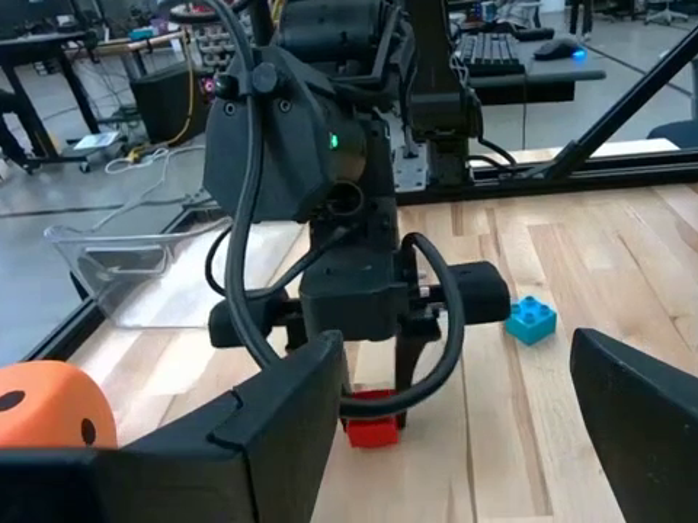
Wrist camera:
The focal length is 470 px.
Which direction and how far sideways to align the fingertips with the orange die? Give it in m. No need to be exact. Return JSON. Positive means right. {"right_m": -0.23}
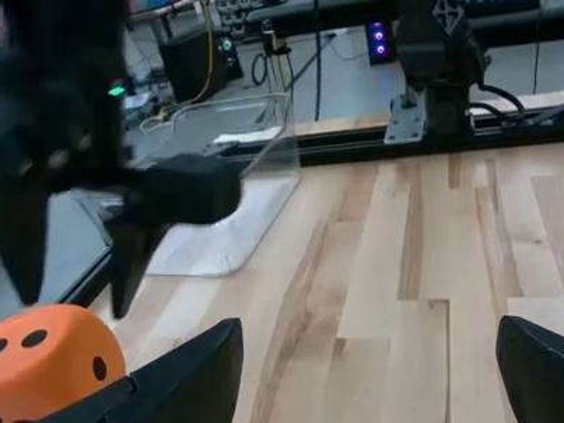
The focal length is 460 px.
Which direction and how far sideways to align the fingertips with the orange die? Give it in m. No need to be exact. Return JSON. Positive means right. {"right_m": -0.19}
